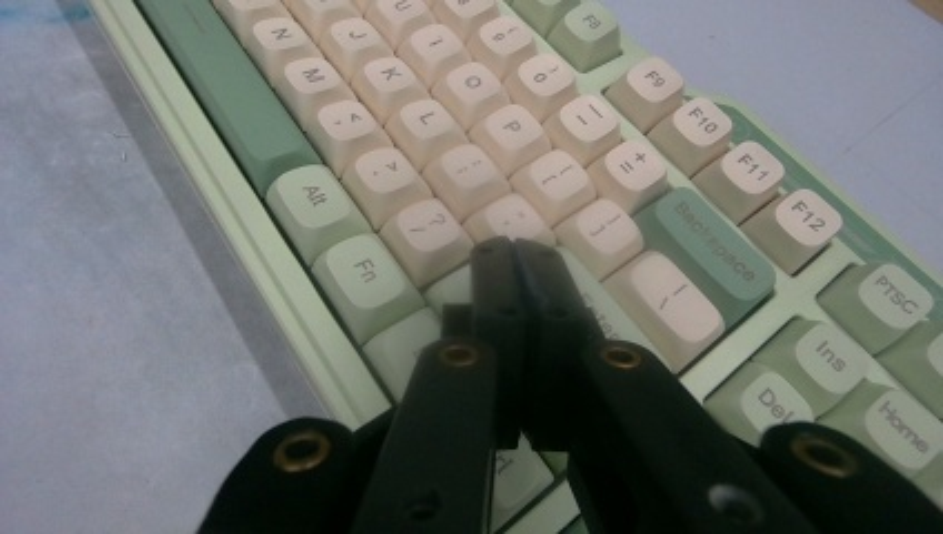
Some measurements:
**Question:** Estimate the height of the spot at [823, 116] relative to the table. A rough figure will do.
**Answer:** It's 0 cm up.

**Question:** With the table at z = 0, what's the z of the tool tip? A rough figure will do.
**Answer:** The drop is 3 cm.

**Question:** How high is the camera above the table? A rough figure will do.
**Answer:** It's 13 cm up.

